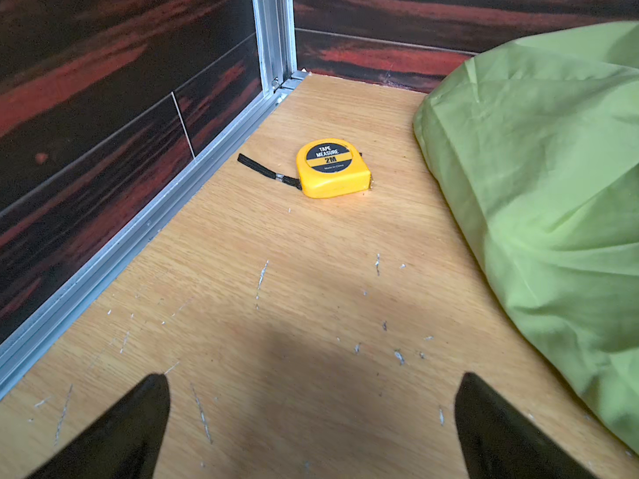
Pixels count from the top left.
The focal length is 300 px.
- What is the vertical displacement of the yellow tape measure near 334,173 from the gripper axis in the tool frame?
- Up by 0.010 metres
- Ignoring left-right and up-down, how far ahead of the fingers along the gripper's pointing direction is the yellow tape measure near 334,173?
- Roughly 0.183 metres
- Would you need to slide right to line up with the yellow tape measure near 334,173?
- Yes
